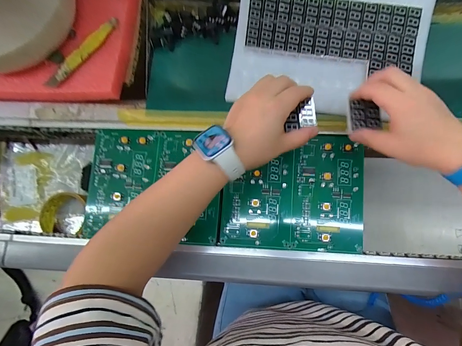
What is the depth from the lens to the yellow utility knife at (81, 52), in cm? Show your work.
Opposite edges: (47, 86), (117, 19)
Actual span parallel to the image plane ~ 13.9 cm
Apparent span = sqrt((117 - 47)**2 + (86 - 19)**2) = 97 px
Focal length ~ 250 px
Depth = focal length * actual span / apparent span = 250 * 13.9 / 97 = 35.8 cm
